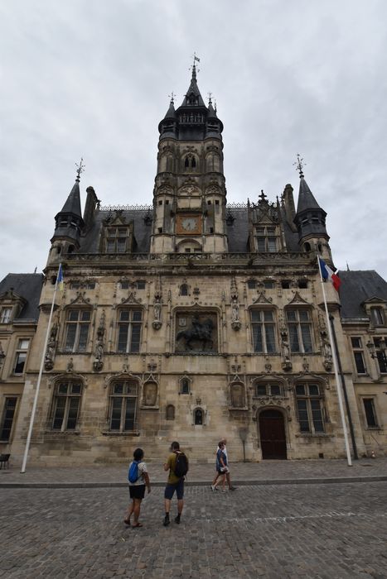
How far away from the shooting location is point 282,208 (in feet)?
97.3

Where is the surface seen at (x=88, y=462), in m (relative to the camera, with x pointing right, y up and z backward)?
(-5.71, -9.41, -17.80)

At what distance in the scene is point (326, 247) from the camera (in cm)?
2345

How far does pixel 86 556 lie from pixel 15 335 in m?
20.5

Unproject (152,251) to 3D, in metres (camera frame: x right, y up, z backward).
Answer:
(-2.96, 2.70, -23.47)

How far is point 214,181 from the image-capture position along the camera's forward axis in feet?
85.7

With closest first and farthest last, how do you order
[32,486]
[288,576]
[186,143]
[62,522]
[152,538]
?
[288,576] < [152,538] < [62,522] < [32,486] < [186,143]

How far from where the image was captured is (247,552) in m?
5.87

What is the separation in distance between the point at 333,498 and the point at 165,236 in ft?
60.3

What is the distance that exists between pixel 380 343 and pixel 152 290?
13361 millimetres

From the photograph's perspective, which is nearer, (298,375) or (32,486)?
(32,486)

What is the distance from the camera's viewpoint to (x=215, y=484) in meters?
11.1

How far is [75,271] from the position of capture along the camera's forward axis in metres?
22.3

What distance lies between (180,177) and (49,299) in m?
14.4

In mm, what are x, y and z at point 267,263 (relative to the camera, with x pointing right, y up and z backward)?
(5017, 1776, -22328)

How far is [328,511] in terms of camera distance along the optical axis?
8305mm

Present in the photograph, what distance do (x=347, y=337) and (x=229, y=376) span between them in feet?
31.3

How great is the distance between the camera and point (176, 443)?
7.45m

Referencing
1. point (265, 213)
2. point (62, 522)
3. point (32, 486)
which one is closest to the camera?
point (62, 522)

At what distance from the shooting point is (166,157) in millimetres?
27922

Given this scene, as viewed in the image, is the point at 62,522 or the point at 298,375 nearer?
the point at 62,522

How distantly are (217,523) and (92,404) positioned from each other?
43.0 feet

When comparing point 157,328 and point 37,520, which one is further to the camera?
point 157,328
